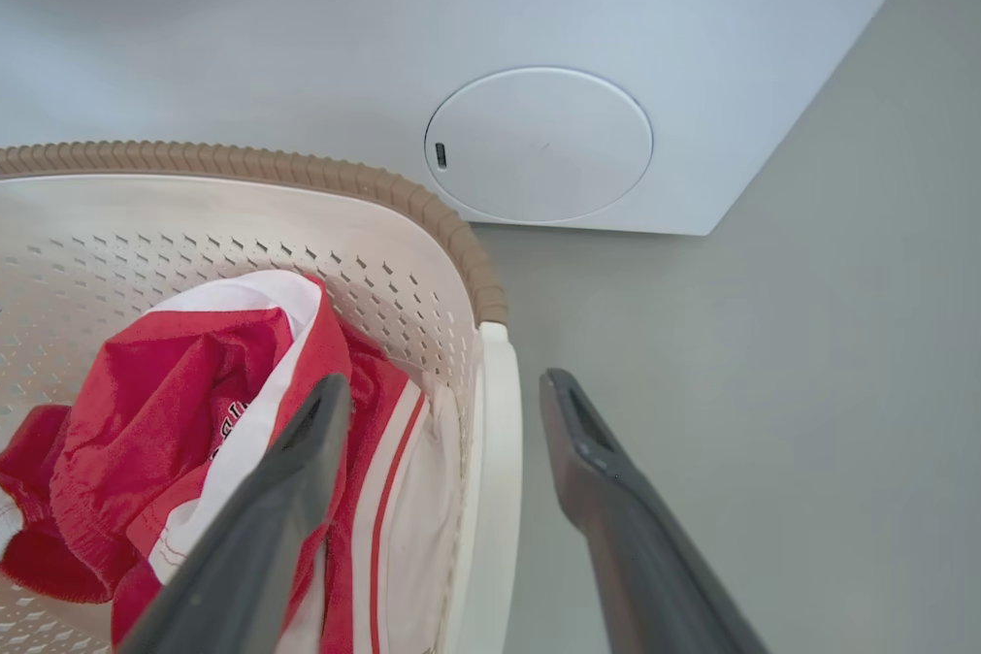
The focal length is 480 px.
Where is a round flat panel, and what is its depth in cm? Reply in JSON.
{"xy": [539, 144], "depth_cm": 23.7}
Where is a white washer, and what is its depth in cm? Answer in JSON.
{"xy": [205, 51], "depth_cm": 21.2}
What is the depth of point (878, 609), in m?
0.219
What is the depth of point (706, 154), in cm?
22.9
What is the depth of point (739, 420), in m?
0.259
